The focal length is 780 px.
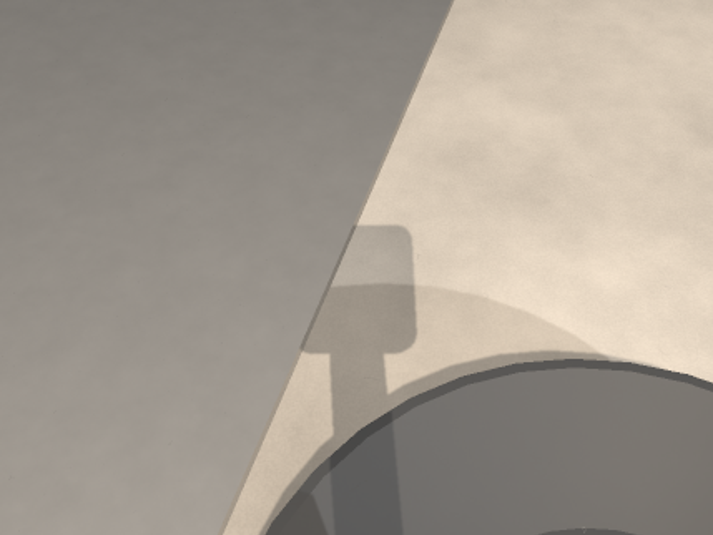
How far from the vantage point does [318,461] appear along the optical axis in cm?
21.9

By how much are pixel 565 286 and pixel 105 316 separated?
1144mm

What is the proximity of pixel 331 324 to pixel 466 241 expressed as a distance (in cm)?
5.9

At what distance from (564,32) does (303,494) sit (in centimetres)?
26.6

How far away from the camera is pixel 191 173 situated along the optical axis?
1.525m

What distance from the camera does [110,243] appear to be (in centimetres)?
140.5

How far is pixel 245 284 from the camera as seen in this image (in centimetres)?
133.6

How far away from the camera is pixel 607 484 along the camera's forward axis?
202 mm

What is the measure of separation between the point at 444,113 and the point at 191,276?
1078 mm

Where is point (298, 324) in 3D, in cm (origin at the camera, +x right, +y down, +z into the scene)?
(-9.4, 9.3, 127.8)

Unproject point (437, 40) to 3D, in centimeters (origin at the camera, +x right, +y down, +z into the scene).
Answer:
(3.8, -10.5, 35.9)

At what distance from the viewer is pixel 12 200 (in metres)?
1.482

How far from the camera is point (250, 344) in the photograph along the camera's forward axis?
4.111 ft

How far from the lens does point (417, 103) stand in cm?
32.7

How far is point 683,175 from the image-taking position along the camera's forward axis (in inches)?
11.64

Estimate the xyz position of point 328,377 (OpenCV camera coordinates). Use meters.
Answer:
(-0.008, 0.033, 0.237)
